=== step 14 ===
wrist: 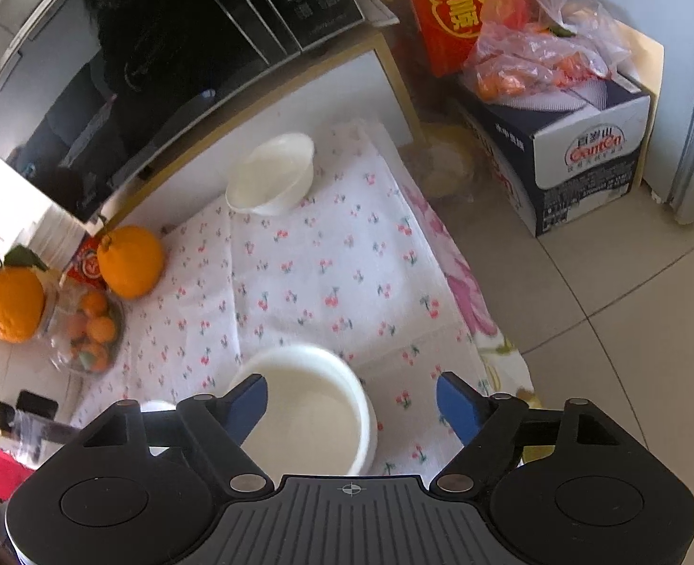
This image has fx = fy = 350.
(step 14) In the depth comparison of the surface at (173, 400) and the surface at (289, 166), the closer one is the surface at (173, 400).
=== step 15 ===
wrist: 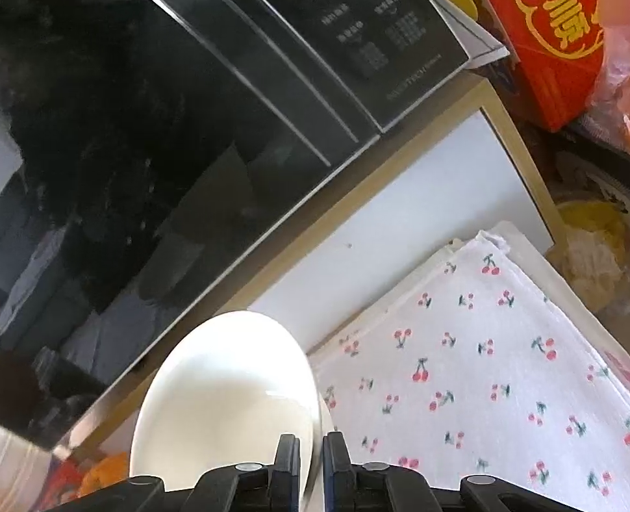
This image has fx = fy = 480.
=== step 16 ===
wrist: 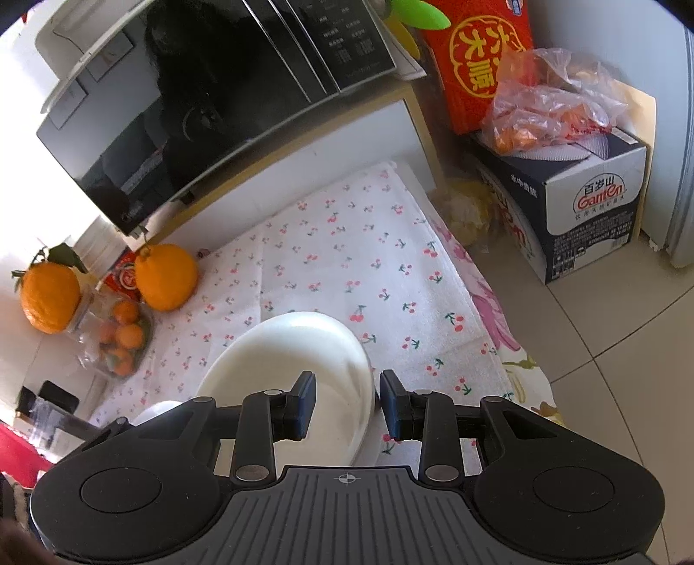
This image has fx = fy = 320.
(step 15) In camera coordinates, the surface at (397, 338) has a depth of 34.8 centimeters.
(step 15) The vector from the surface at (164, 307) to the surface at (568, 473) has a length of 26.9 centimeters.
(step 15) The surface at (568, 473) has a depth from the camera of 20.4 centimeters.
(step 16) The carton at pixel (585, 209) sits 40.7 centimeters from the camera.
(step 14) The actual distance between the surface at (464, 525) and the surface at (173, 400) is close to 36.6 centimeters.
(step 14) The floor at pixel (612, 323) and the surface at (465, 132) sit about 42.8 centimeters from each other.
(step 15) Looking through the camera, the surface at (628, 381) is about 21.3 centimeters away.
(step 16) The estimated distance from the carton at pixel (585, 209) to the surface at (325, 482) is 55.6 centimeters.
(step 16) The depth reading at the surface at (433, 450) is 6.4 centimeters.
